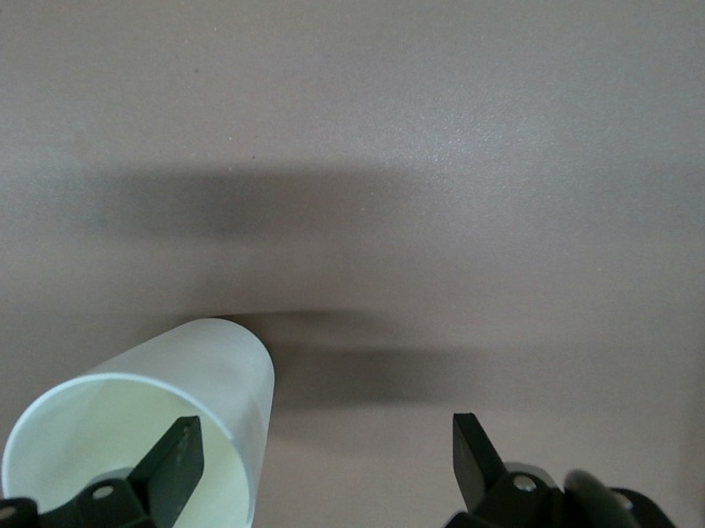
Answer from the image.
The lateral shift required before the jaws line up with the white cup seen at (91, 428) is 8.9 cm left.
